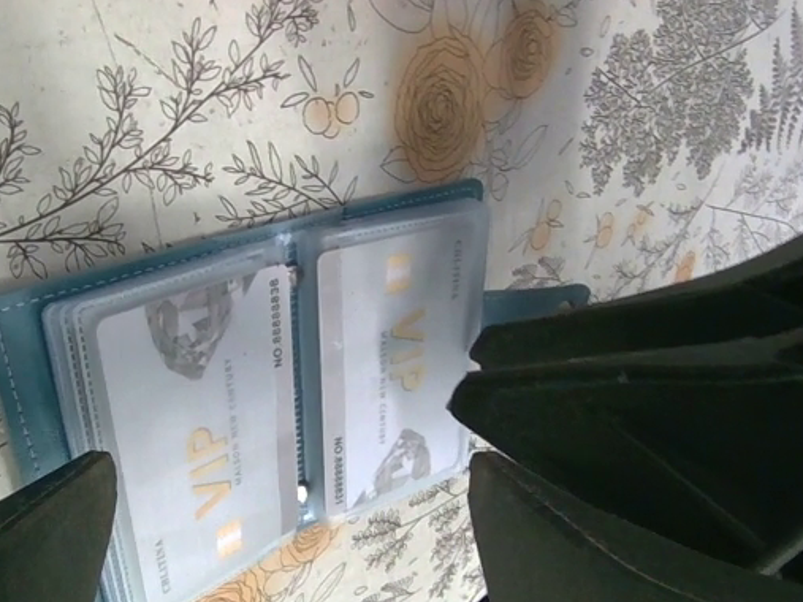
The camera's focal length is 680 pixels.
The distance from the fingertips to the thin credit card near [190, 349] is 1.5 in.
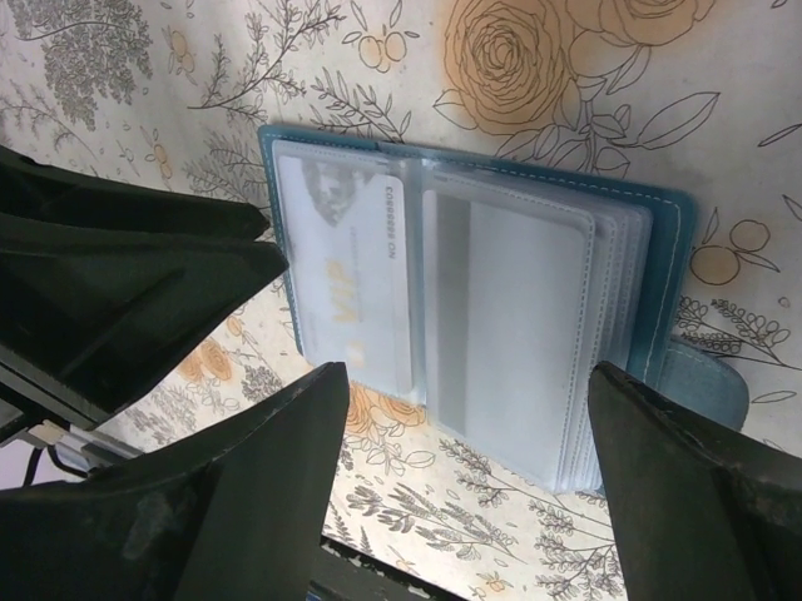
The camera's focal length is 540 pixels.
The distance from the fingertips to the pale VIP credit card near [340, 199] is 3.0 in.
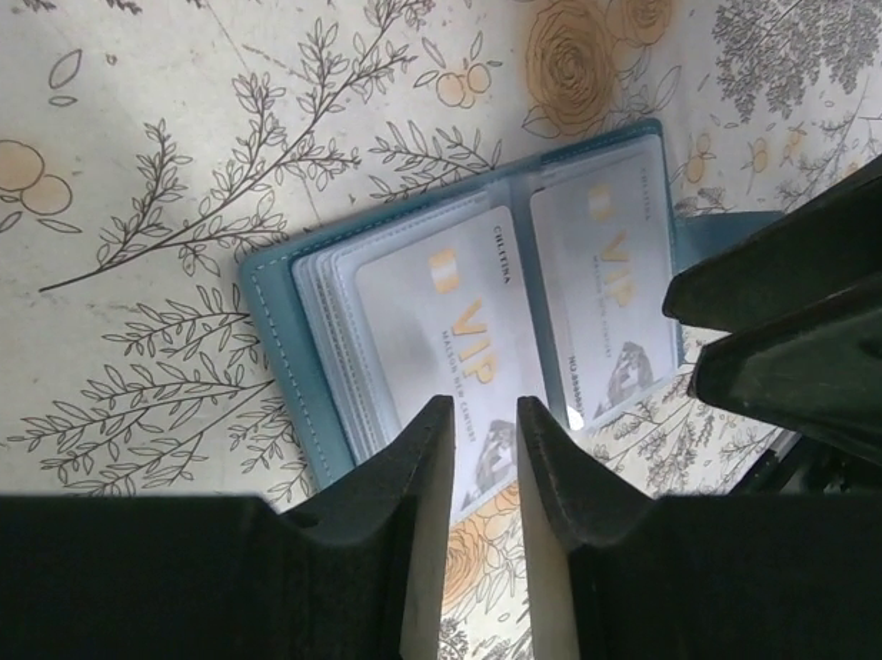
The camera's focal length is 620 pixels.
The distance from the fingertips to the pale VIP card near [441, 289] is 1.5 in.
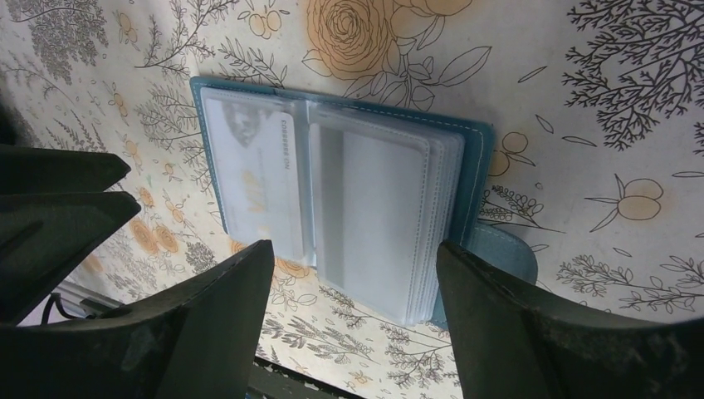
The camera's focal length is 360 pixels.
The distance from the fingertips to the pale VIP credit card is 3.1 in.
